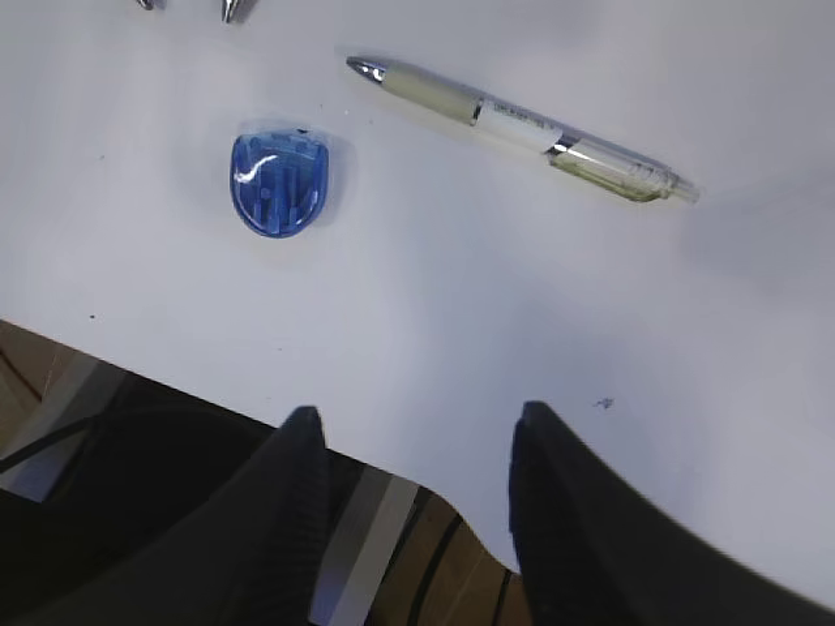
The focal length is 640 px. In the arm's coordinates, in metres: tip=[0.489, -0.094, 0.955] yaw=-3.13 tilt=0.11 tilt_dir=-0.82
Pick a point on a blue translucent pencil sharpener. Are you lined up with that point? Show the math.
Blue translucent pencil sharpener: at (279, 168)
Spot straight below the gripper: (434, 221)
Error right in the image ≈ -0.061 m
Error up in the image ≈ 0.024 m
Image right, in the arm's axes = (cos(yaw), sin(yaw)) = (cos(-3.13), sin(-3.13)) = (-1.000, -0.012)
Image up, in the arm's axes = (-sin(yaw), cos(yaw)) = (0.012, -1.000)
Move = error right × image right + error up × image up = -0.061 × (-1.000, -0.012) + 0.024 × (0.012, -1.000) = (0.061, -0.023) m
New position = tip + move = (0.489, -0.094) + (0.061, -0.023) = (0.550, -0.117) m
Length of the move = √(0.061² + (-0.023)²) = 0.065 m
Lined up (within 0.02 m)? 0.065 ≥ 0.02, so no
